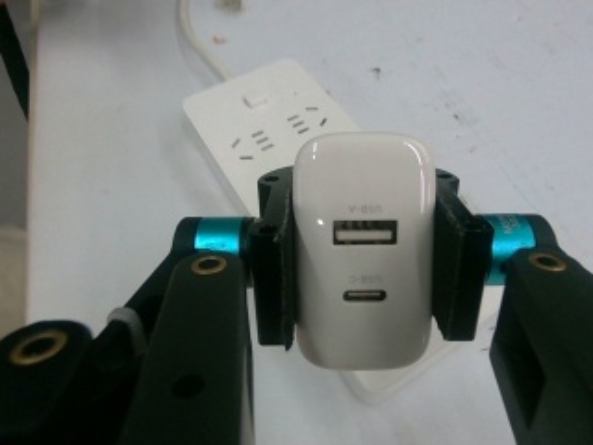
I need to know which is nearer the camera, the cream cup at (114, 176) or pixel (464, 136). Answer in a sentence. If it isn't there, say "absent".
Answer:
absent
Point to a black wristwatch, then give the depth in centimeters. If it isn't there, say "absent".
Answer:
absent
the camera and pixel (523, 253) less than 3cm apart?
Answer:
no
